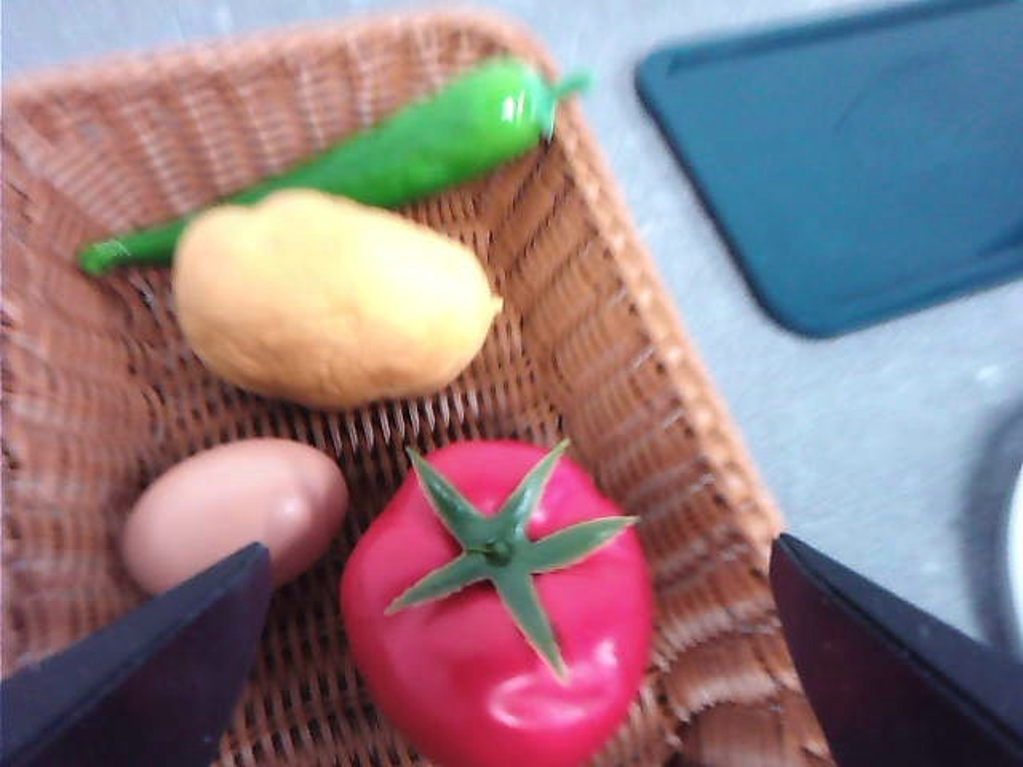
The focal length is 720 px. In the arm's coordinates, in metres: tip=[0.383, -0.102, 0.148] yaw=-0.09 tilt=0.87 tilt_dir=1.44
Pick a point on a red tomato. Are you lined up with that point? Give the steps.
Red tomato: pixel (497, 625)
Spot straight below the gripper: (519, 611)
Error right in the image ≈ -0.005 m
Error up in the image ≈ -0.002 m
Image right, in the arm's axes = (cos(yaw), sin(yaw)) = (cos(-0.09), sin(-0.09)) = (0.996, -0.090)
Image up, in the arm's axes = (-sin(yaw), cos(yaw)) = (0.090, 0.996)
Move = error right * image right + error up * image up = -0.005 * (0.996, -0.090) + (-0.002) * (0.090, 0.996) = (-0.005, -0.002) m
Target = tip + move = (0.383, -0.102) + (-0.005, -0.002) = (0.378, -0.104) m
Distance to move = sqrt((-0.005)^2 + (-0.002)^2) = 0.005 m
Lined up (within 0.02 m)? 0.005 < 0.02, so yes
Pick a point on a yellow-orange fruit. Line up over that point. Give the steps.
Yellow-orange fruit: pixel (330, 296)
Spot straight below the gripper: (519, 611)
Error right in the image ≈ -0.053 m
Error up in the image ≈ 0.087 m
Image right, in the arm's axes = (cos(yaw), sin(yaw)) = (cos(-0.09), sin(-0.09)) = (0.996, -0.090)
Image up, in the arm's axes = (-sin(yaw), cos(yaw)) = (0.090, 0.996)
Move = error right * image right + error up * image up = -0.053 * (0.996, -0.090) + 0.087 * (0.090, 0.996) = (-0.045, 0.091) m
Target = tip + move = (0.383, -0.102) + (-0.045, 0.091) = (0.338, -0.011) m
Distance to move = sqrt((-0.045)^2 + 0.091^2) = 0.102 m
Lined up before the move (within 0.02 m)? 0.102 >= 0.02, so no
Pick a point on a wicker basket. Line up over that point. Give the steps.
Wicker basket: pixel (641, 368)
Spot straight below the gripper: (519, 611)
Error right in the image ≈ 0.038 m
Error up in the image ≈ 0.077 m
Image right, in the arm's axes = (cos(yaw), sin(yaw)) = (cos(-0.09), sin(-0.09)) = (0.996, -0.090)
Image up, in the arm's axes = (-sin(yaw), cos(yaw)) = (0.090, 0.996)
Move = error right * image right + error up * image up = 0.038 * (0.996, -0.090) + 0.077 * (0.090, 0.996) = (0.045, 0.073) m
Target = tip + move = (0.383, -0.102) + (0.045, 0.073) = (0.428, -0.029) m
Distance to move = sqrt(0.045^2 + 0.073^2) = 0.086 m
Lined up before the move (within 0.02 m)? 0.086 >= 0.02, so no
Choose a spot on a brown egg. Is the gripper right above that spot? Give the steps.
Brown egg: pixel (230, 512)
Spot straight below the gripper: (519, 611)
Error right in the image ≈ -0.076 m
Error up in the image ≈ 0.031 m
Image right, in the arm's axes = (cos(yaw), sin(yaw)) = (cos(-0.09), sin(-0.09)) = (0.996, -0.090)
Image up, in the arm's axes = (-sin(yaw), cos(yaw)) = (0.090, 0.996)
Move = error right * image right + error up * image up = -0.076 * (0.996, -0.090) + 0.031 * (0.090, 0.996) = (-0.073, 0.038) m
Target = tip + move = (0.383, -0.102) + (-0.073, 0.038) = (0.310, -0.064) m
Distance to move = sqrt((-0.073)^2 + 0.038^2) = 0.082 m
Lined up (within 0.02 m)? 0.082 >= 0.02, so no
